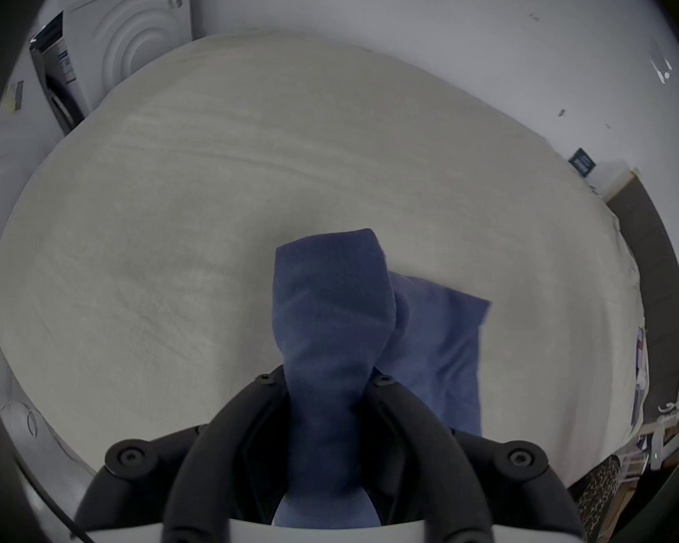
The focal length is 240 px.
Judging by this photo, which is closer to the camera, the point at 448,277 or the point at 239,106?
the point at 448,277

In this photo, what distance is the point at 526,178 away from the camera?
1.306 feet

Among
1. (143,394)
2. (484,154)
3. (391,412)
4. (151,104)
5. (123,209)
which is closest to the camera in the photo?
(391,412)

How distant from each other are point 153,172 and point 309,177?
7.84 inches

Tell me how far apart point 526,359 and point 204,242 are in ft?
1.289

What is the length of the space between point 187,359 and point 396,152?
0.349 m

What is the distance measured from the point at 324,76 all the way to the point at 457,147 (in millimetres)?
302

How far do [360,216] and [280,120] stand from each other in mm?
192

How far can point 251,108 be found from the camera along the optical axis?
0.286 metres

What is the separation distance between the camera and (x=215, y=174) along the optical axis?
0.228 m

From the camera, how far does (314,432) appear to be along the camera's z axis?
3.11 inches

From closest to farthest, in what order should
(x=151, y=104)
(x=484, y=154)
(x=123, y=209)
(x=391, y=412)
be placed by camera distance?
1. (x=391, y=412)
2. (x=123, y=209)
3. (x=151, y=104)
4. (x=484, y=154)

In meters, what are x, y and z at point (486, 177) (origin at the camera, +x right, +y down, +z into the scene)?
(0.258, -0.160, 0.341)

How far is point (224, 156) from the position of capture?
0.240 m

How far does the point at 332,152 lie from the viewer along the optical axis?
0.275 metres

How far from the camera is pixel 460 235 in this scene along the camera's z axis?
26.9 centimetres

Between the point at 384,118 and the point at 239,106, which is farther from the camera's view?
the point at 384,118

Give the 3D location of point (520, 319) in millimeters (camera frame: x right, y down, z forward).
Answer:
(234, 63, 245)

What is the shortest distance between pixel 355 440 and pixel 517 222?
40.1cm

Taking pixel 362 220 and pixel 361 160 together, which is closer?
pixel 362 220

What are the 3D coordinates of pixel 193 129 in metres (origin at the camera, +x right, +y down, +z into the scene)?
(-0.204, -0.200, 0.249)

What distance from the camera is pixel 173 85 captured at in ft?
0.960

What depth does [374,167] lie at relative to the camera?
27.9 centimetres
